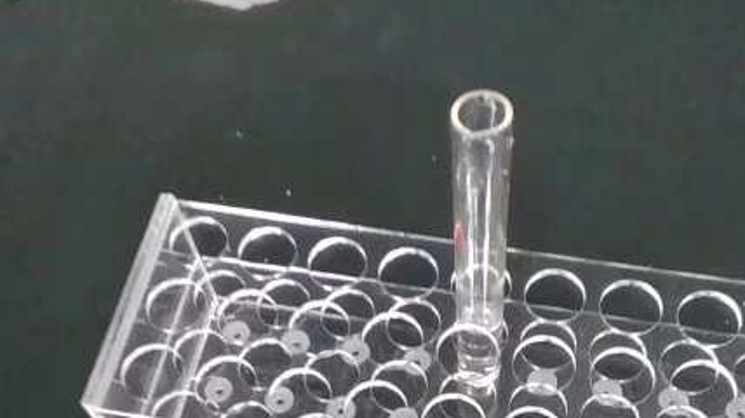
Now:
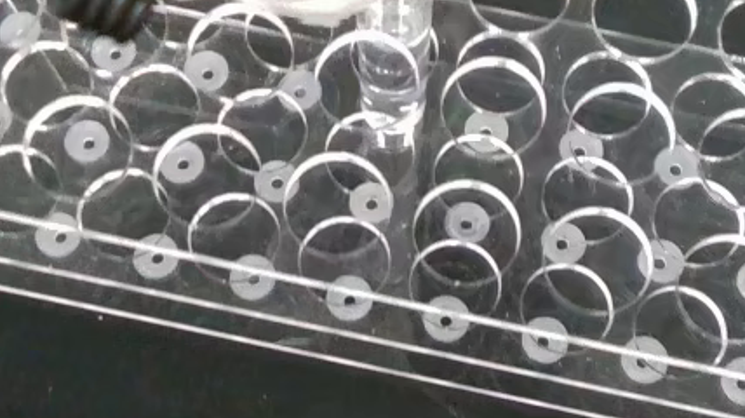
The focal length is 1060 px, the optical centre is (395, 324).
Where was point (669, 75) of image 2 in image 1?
[651, 342]
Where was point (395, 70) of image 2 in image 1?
[482, 345]
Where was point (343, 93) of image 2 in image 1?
[445, 360]
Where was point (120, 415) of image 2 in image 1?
out of view
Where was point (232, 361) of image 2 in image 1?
out of view
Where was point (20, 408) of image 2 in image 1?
out of view
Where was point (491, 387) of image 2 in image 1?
out of view
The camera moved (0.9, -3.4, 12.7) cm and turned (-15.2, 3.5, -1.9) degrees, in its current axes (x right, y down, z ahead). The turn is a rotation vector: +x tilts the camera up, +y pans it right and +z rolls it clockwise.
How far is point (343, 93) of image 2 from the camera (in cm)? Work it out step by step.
Same point in image 1: (445, 360)
Lens distortion: small
Without the rotation = (445, 360) rotated by (15.2, -3.5, 1.9) degrees = (384, 75)
Parallax in x = 384 - 343 = 41 px
Pixels from centre = 384 - 395 = -11 px
Depth = (focal length * move right - pixels from centre * move ahead) / parallax = (1060 * 0.9 - (-11) * 12.7) / 41 = (954 - (-139.7)) / 41 = 1093.7 / 41 = 26.7 cm
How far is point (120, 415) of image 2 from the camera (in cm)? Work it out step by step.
Same point in image 1: out of view, so can't triangulate
Estimated depth: about 25.2 cm
